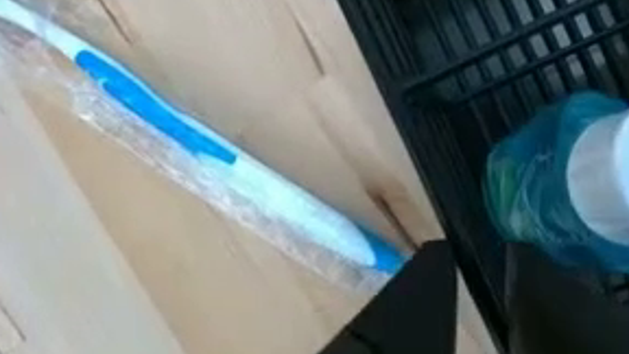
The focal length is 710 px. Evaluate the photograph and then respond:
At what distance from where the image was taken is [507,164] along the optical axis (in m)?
0.147

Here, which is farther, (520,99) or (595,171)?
(520,99)

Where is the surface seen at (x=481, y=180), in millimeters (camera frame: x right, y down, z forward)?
(46, 1, 192)

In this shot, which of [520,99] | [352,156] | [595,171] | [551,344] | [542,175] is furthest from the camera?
[352,156]

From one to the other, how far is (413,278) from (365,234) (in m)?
0.116

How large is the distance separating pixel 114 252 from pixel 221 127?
0.053 metres

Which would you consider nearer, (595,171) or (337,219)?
(595,171)

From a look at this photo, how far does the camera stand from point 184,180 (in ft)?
0.741

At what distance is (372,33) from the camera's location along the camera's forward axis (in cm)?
12.3

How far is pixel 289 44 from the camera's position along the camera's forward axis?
0.214 metres

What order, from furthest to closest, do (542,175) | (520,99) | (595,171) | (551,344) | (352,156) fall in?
(352,156) → (520,99) → (542,175) → (595,171) → (551,344)

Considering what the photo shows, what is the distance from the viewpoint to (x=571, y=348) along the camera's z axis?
0.233ft

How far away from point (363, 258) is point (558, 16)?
4.06 inches

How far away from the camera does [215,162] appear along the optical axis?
0.695 ft

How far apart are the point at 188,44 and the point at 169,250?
64mm

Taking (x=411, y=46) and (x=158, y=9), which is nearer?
(x=411, y=46)

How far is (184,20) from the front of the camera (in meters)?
0.222

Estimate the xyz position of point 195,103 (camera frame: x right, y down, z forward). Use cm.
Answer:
(-3.5, -2.3, 22.3)

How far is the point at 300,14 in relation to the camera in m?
0.212

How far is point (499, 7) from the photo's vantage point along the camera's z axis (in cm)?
19.3

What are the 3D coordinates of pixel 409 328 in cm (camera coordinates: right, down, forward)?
(1.0, 1.6, 7.5)

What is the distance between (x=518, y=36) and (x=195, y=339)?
0.148 meters
